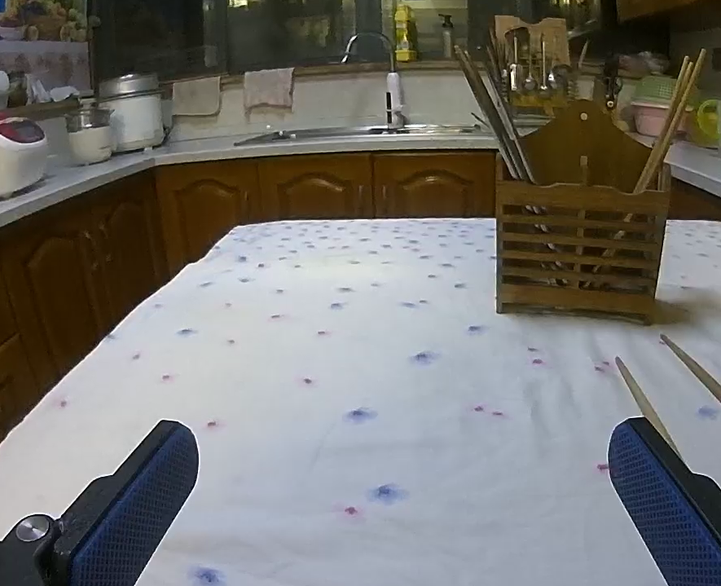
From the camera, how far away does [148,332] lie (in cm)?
41.4

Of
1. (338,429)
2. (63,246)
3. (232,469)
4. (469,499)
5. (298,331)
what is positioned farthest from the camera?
(63,246)

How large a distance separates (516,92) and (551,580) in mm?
1703

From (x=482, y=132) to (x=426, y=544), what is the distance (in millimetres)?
1542

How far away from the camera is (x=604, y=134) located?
398 mm

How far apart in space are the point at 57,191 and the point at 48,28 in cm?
122.1

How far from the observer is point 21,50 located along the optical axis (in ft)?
4.91

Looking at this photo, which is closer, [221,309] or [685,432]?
[685,432]

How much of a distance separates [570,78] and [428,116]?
1.840 feet

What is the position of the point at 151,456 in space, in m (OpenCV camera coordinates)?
(-0.044, 0.034, 0.094)

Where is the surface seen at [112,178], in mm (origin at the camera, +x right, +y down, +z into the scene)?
(-703, -315, 1268)

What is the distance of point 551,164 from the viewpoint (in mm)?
423

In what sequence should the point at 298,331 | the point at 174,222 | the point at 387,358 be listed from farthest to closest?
the point at 174,222, the point at 298,331, the point at 387,358

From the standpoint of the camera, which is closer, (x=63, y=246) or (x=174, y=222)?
(x=63, y=246)

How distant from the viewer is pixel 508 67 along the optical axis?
5.163 ft

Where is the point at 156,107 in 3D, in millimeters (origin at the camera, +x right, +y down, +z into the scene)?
(-795, -698, 1728)

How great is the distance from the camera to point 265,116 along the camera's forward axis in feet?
6.29

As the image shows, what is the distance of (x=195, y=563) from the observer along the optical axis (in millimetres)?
196

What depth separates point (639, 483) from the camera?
0.292 feet

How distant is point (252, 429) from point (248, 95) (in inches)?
72.99

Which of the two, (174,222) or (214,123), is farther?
(214,123)

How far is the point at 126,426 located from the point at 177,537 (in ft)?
0.35

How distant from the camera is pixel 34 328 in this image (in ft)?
3.19
